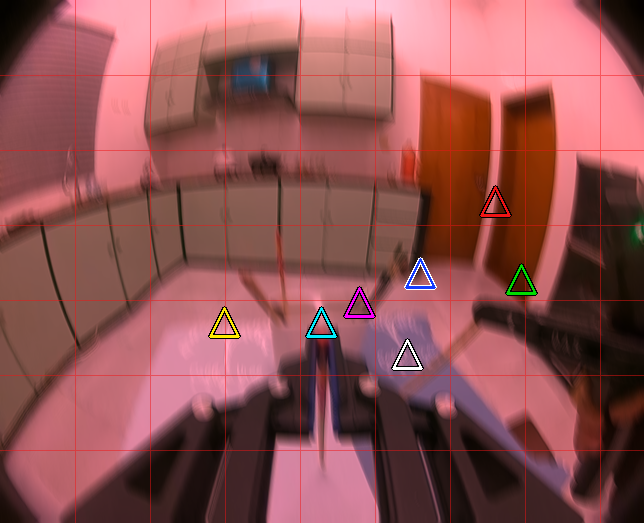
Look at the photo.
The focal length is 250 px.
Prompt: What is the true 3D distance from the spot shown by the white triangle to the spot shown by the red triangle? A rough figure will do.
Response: 9 feet.

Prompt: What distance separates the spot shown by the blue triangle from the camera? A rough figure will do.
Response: 7 feet.

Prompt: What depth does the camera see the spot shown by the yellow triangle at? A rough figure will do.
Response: 4 feet.

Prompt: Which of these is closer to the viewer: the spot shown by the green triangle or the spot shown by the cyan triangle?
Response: The spot shown by the cyan triangle.

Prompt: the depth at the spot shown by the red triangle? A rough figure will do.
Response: 7 feet.

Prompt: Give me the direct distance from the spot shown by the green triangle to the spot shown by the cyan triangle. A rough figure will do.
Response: 8 feet.

